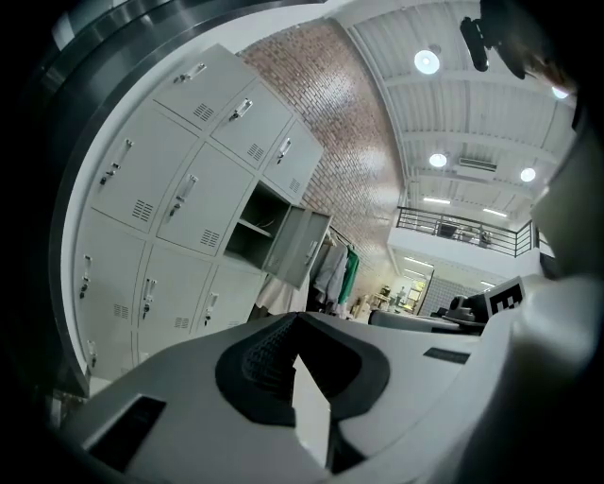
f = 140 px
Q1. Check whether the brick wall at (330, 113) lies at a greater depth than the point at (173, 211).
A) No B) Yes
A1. B

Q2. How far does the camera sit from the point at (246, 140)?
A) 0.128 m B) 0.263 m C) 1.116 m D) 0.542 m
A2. D

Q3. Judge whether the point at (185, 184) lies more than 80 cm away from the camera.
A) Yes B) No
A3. B

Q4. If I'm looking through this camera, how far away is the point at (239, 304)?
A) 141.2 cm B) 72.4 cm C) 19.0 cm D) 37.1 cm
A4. B

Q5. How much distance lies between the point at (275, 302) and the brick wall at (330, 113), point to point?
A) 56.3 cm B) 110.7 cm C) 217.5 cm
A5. C

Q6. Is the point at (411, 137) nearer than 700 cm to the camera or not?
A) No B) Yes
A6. B

